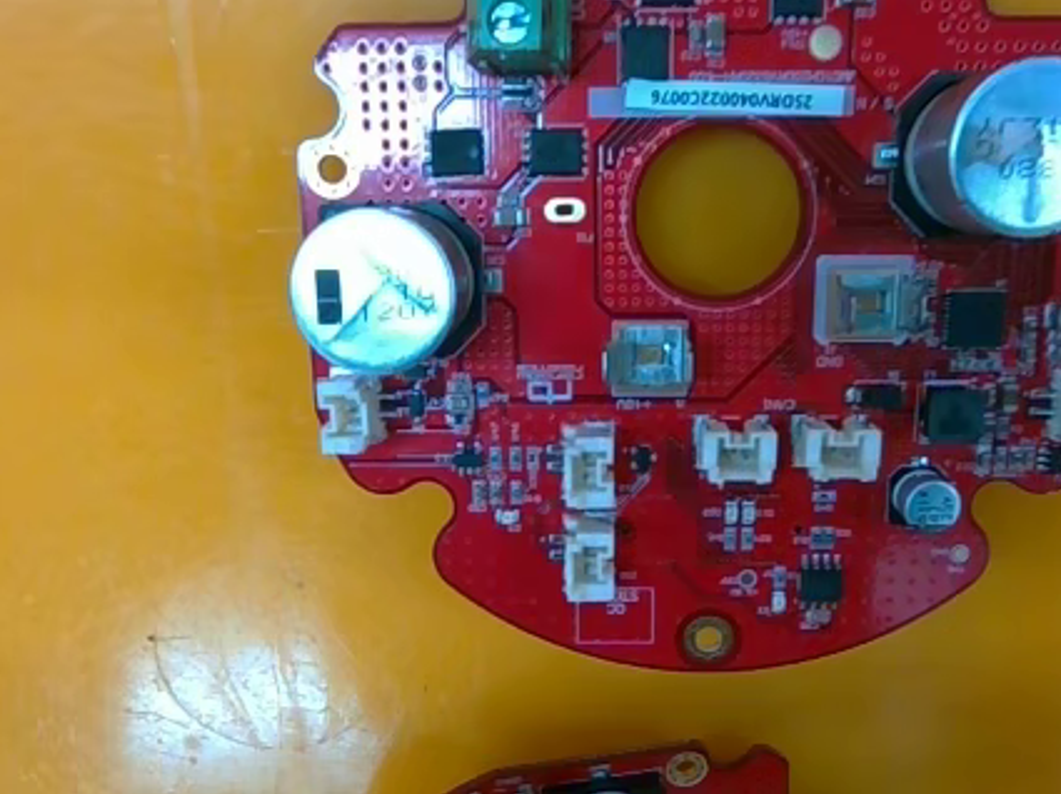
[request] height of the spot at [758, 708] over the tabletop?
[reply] 0.0 inches
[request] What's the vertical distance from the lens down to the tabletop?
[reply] 4.6 inches
